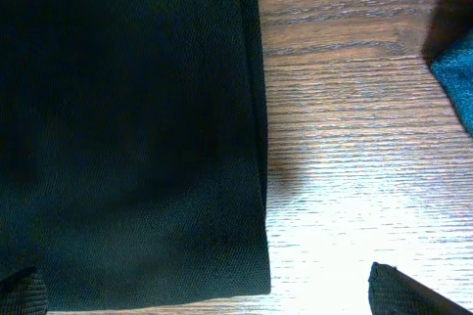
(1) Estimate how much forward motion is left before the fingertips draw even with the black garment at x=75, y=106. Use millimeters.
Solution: I'd say 45 mm.
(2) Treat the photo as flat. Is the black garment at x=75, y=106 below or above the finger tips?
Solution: In the photo, the black garment at x=75, y=106 is above the finger tips.
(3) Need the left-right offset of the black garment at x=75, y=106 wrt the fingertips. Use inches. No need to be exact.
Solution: Probably 2 in left.
